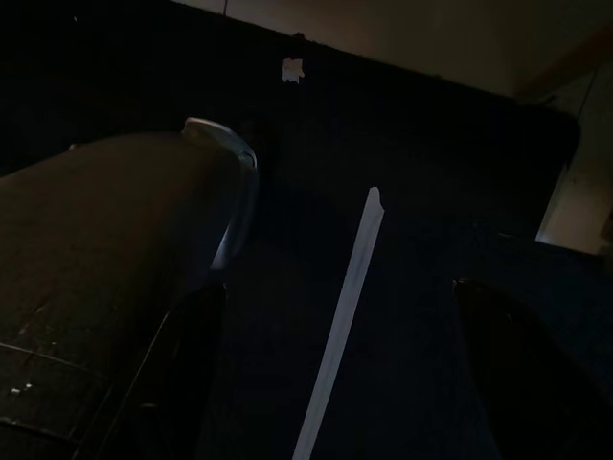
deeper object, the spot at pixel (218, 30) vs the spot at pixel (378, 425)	spot at pixel (378, 425)
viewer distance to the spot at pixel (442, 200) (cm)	60.7
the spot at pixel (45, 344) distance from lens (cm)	8.1
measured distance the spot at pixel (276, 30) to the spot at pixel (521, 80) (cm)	36.7
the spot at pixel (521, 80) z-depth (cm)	57.2
